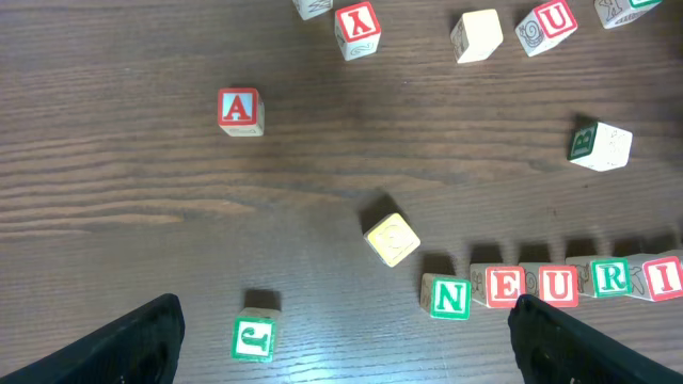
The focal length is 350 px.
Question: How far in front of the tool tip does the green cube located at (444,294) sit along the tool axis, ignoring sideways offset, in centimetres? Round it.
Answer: 13cm

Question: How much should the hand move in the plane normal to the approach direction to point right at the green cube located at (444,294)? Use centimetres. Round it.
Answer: right 8cm; down 11cm

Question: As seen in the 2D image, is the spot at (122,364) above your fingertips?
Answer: no

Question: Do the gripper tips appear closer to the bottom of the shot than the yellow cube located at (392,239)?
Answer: yes

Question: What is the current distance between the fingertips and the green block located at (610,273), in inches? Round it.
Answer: 10in

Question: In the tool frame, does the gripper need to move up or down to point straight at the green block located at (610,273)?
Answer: down

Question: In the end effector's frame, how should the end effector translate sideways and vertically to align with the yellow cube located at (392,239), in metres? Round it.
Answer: right 0.04m; down 0.07m

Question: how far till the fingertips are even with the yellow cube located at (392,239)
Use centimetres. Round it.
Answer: 15cm

